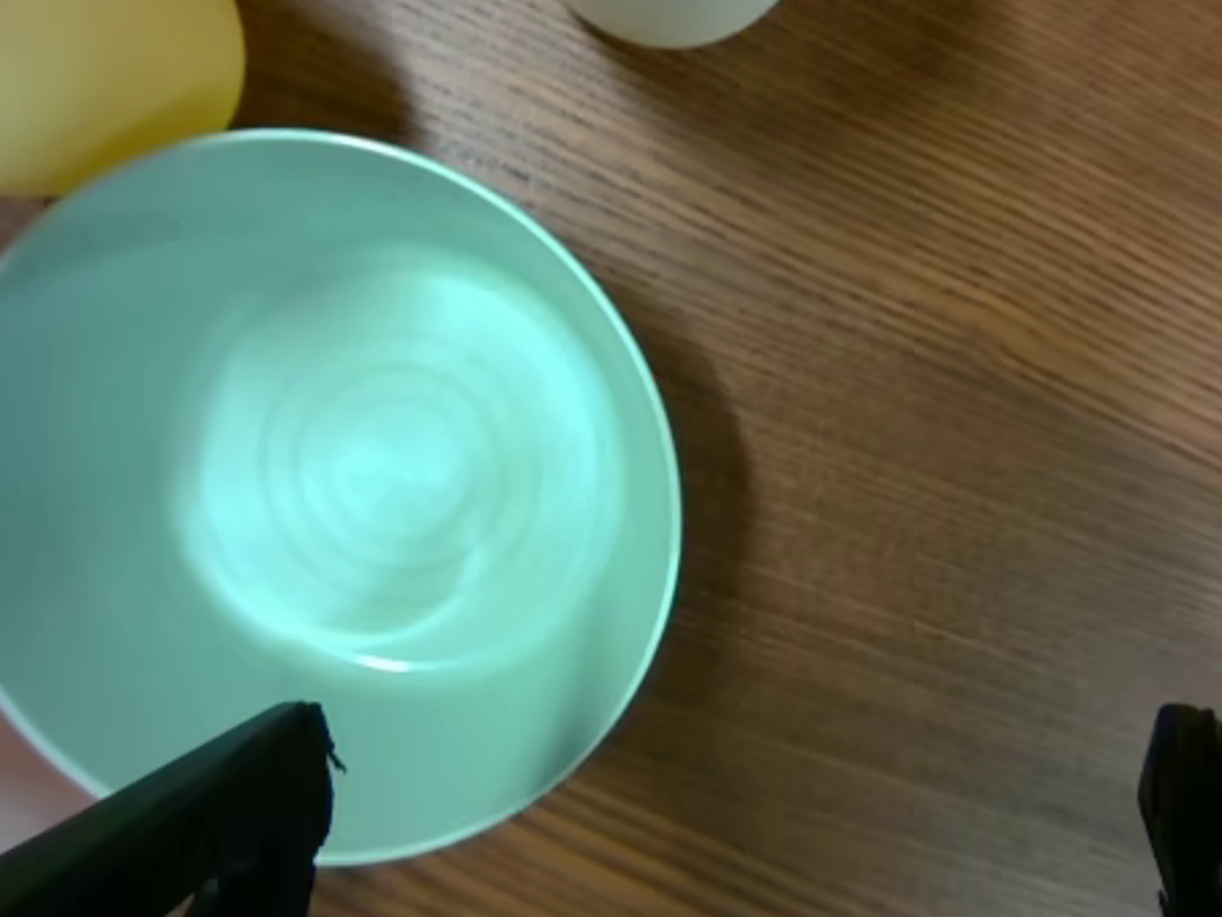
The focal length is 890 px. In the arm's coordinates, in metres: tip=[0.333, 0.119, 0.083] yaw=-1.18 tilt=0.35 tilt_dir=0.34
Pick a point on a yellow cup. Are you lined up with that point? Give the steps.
Yellow cup: at (53, 47)
Where the gripper would land: (727, 541)
Error right in the image ≈ -0.095 m
Error up in the image ≈ 0.082 m
Image right, in the arm's axes = (cos(yaw), sin(yaw)) = (cos(-1.18), sin(-1.18)) = (0.381, -0.925)
Image up, in the arm's axes = (-sin(yaw), cos(yaw)) = (0.925, 0.381)
Move = error right * image right + error up * image up = -0.095 * (0.381, -0.925) + 0.082 * (0.925, 0.381) = (0.040, 0.119) m
Target = tip + move = (0.333, 0.119) + (0.040, 0.119) = (0.373, 0.238) m
Distance to move = sqrt(0.040^2 + 0.119^2) = 0.126 m
Lined up (within 0.02 m)? 0.126 >= 0.02, so no
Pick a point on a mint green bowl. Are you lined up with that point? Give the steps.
Mint green bowl: at (300, 477)
Where the gripper would land: (727, 541)
Error right in the image ≈ -0.090 m
Error up in the image ≈ 0.013 m
Image right, in the arm's axes = (cos(yaw), sin(yaw)) = (cos(-1.18), sin(-1.18)) = (0.381, -0.925)
Image up, in the arm's axes = (-sin(yaw), cos(yaw)) = (0.925, 0.381)
Move = error right * image right + error up * image up = -0.090 * (0.381, -0.925) + 0.013 * (0.925, 0.381) = (-0.022, 0.088) m
Target = tip + move = (0.333, 0.119) + (-0.022, 0.088) = (0.311, 0.207) m
Distance to move = sqrt((-0.022)^2 + 0.088^2) = 0.091 m
Lined up (within 0.02 m)? 0.091 >= 0.02, so no
